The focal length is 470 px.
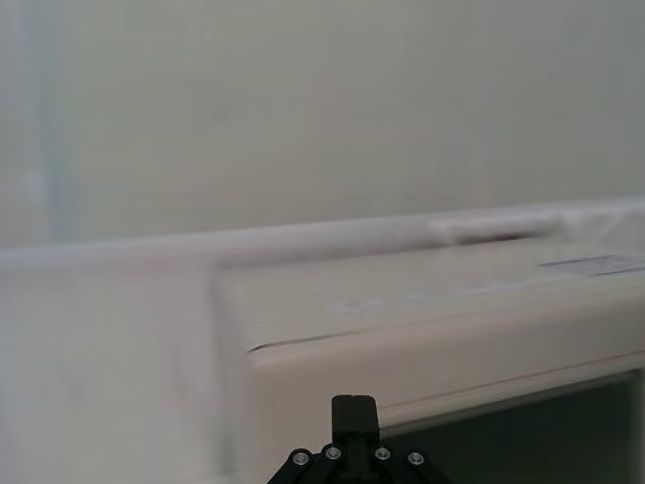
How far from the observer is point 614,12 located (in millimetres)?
849

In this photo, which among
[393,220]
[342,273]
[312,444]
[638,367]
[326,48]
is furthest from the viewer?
[326,48]

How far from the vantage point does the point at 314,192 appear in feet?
2.274

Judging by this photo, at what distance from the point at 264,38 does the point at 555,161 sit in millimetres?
553

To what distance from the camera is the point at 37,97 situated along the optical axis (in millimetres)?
573

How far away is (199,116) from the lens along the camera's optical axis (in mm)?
631

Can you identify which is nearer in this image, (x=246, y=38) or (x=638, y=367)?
(x=638, y=367)

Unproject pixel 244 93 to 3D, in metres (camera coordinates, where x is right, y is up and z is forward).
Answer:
(-0.107, 0.205, 0.645)

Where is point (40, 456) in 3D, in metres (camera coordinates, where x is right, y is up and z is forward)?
(-0.310, -0.236, 0.515)

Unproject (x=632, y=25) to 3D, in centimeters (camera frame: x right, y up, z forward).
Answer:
(58.0, 40.5, 86.6)

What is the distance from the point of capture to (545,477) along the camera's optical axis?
1.036 ft

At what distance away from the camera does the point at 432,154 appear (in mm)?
752

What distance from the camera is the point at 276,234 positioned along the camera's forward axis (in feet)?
1.840

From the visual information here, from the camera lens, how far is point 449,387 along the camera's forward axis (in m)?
0.276

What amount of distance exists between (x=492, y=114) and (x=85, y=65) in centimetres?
61.4

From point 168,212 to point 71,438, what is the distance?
0.291 m

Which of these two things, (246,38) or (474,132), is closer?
(246,38)

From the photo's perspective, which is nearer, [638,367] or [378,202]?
[638,367]

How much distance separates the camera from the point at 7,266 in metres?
0.481

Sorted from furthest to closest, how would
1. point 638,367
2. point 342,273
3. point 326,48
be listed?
point 326,48
point 342,273
point 638,367

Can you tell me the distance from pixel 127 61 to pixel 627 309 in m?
0.603

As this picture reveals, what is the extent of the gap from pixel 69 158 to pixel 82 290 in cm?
19.2

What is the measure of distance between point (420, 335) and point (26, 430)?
471 millimetres
